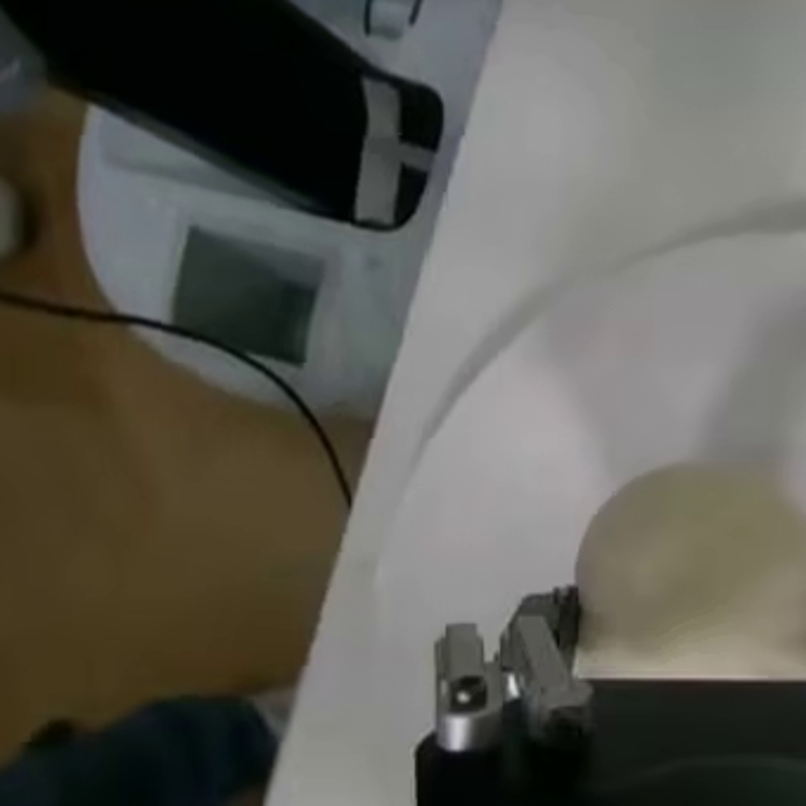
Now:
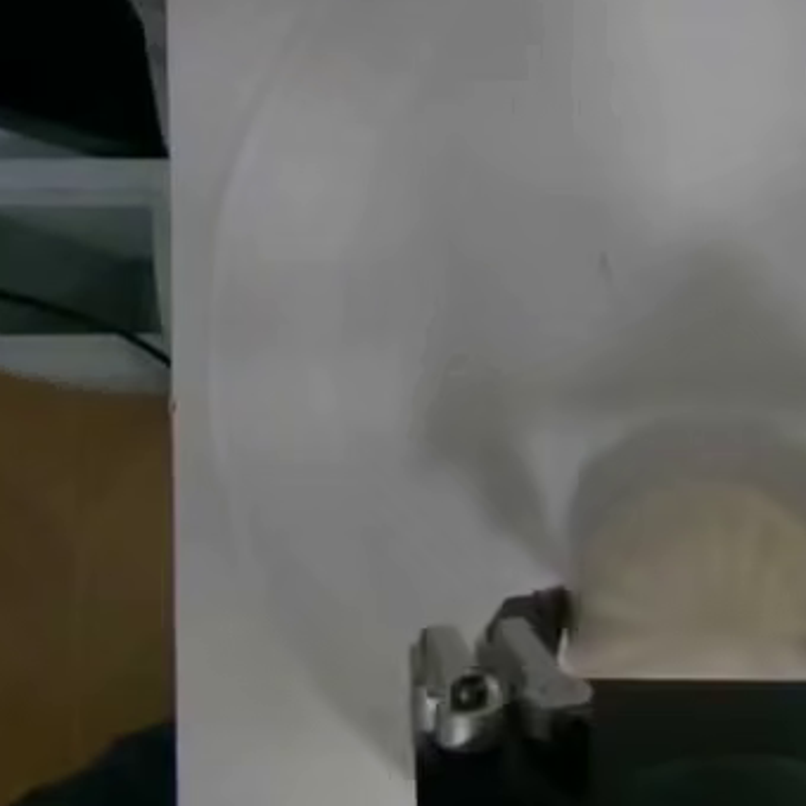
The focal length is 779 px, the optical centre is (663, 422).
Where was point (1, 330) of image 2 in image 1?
[175, 328]
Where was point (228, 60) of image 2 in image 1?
[458, 315]
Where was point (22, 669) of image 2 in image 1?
[87, 609]
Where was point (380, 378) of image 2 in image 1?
[501, 595]
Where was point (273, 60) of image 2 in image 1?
[491, 324]
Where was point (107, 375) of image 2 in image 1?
[245, 386]
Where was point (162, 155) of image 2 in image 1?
[351, 221]
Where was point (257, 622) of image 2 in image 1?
[350, 751]
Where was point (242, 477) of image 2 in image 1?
[377, 643]
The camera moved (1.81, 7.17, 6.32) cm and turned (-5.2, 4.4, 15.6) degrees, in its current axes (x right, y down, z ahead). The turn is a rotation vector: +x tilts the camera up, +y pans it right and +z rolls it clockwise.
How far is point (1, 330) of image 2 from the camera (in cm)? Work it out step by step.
Same point in image 1: (175, 328)
Lens distortion: too large to triangulate
Estimated depth ≈ 77.2 cm
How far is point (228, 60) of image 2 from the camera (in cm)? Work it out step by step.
Same point in image 1: (458, 315)
Lens distortion: small
With the camera's turn undone = (458, 315) rotated by (5.2, -4.4, -15.6) degrees = (358, 309)
Disparity in y = 309 - 60 = 249 px
Pixels from centre = 309 - 422 = -113 px
Depth = (focal length × move down - pixels from centre × move ahead) / disparity = (779 × 7.17 - (-113) × 6.32) / 249 = (5585.43 - (-714.16)) / 249 = 6299.59 / 249 = 25.3 cm
